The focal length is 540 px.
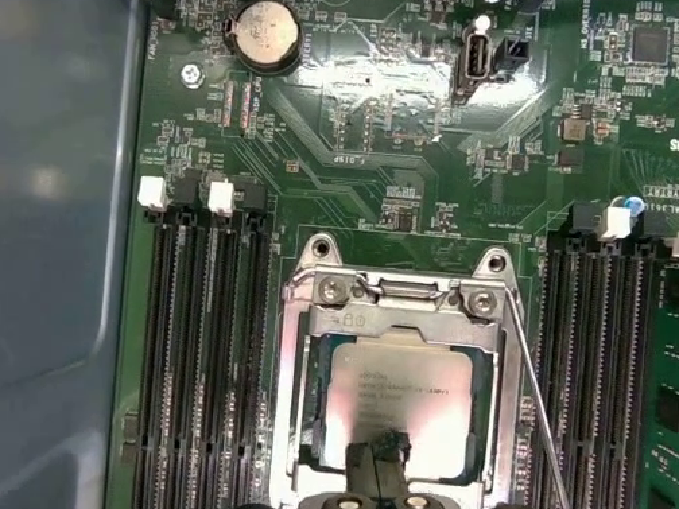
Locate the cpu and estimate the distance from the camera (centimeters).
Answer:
[403, 403], 16.3 centimeters

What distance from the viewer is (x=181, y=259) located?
0.552ft

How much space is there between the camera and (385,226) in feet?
0.561

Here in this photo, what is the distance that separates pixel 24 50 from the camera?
0.116m

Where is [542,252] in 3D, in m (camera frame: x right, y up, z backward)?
(0.065, 0.001, -0.170)

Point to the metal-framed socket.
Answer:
(305,360)

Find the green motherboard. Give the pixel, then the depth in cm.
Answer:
(369, 129), 17.1 cm

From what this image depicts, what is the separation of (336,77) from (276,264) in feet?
0.208

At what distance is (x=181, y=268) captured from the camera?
6.64 inches

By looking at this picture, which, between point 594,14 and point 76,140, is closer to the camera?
point 76,140

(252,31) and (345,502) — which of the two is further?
(252,31)

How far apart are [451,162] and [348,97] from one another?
0.129ft

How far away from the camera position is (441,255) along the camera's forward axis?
0.171 meters

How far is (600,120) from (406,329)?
9.1 centimetres

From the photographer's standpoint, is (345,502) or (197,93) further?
(197,93)

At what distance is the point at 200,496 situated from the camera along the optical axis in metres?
0.171

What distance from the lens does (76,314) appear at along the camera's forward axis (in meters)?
0.149

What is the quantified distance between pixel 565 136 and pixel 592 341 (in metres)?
0.065

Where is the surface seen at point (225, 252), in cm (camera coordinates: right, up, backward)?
(-3.6, 0.1, -16.8)

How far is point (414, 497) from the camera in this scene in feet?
0.367
